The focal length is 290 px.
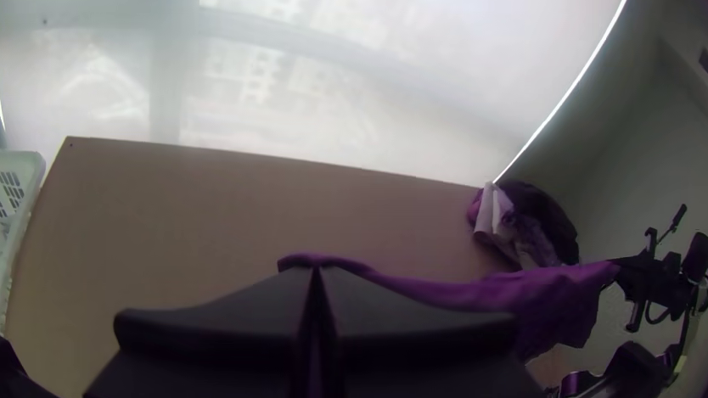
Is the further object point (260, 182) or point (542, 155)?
point (542, 155)

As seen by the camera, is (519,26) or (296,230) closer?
(296,230)

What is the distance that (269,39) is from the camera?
0.568m

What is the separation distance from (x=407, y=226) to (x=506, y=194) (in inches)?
12.22

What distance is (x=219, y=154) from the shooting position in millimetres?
513

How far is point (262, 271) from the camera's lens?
1.336 ft

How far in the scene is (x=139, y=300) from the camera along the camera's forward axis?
285 millimetres

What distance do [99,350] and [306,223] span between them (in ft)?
1.278

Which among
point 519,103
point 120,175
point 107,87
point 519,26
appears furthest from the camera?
point 519,103

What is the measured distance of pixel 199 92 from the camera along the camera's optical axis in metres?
0.605

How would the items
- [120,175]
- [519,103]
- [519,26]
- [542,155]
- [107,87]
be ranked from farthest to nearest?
[542,155] > [519,103] > [519,26] > [107,87] > [120,175]

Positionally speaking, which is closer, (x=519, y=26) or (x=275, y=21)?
(x=275, y=21)

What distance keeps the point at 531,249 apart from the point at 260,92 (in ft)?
2.616

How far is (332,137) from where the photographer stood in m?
0.837

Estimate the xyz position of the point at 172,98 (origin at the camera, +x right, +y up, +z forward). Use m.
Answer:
(-0.438, 0.249, 0.588)

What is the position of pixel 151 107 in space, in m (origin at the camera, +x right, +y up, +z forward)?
(-0.499, 0.232, 0.578)

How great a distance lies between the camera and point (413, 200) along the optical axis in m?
0.693

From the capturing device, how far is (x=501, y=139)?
3.485 ft

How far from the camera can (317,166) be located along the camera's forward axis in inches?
24.27

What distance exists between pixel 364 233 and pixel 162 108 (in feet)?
1.895

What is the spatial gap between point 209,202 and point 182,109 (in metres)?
0.351

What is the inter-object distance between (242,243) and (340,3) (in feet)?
1.771

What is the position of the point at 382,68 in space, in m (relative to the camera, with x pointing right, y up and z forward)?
(0.082, 0.341, 0.714)
